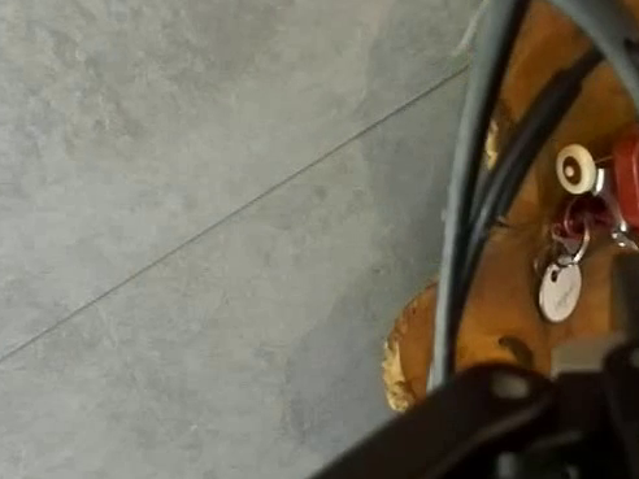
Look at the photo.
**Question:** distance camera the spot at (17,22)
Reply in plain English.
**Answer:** Measured from the camera, the spot at (17,22) is 31.1 centimeters away.

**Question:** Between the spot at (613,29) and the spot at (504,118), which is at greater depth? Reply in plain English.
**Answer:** Ranking the spot at (613,29) and the spot at (504,118) by depth, the farther comes out as the spot at (504,118).

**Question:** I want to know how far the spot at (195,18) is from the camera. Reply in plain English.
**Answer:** The estimated depth of the spot at (195,18) from the camera is 33.2 centimeters.

